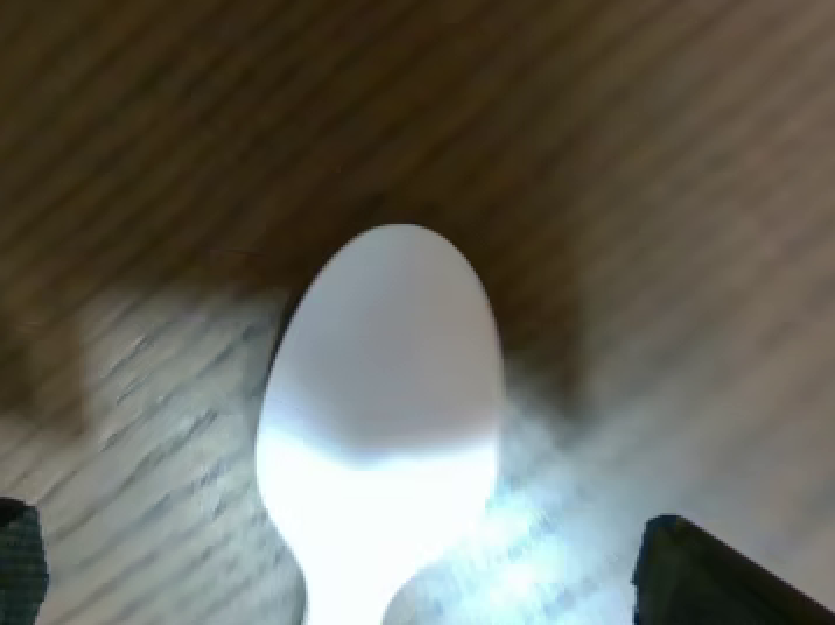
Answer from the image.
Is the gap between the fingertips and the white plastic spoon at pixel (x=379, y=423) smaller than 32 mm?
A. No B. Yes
B. Yes
